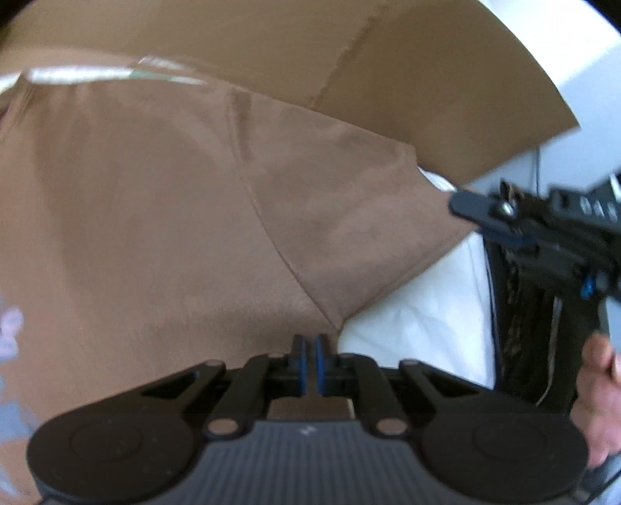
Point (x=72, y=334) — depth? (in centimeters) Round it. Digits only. 11
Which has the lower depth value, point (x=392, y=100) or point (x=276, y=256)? point (x=276, y=256)
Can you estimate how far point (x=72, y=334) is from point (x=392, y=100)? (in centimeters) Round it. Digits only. 34
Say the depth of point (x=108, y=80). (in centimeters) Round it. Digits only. 17
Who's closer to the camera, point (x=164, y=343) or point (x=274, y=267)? point (x=164, y=343)
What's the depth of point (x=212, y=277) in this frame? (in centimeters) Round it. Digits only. 16
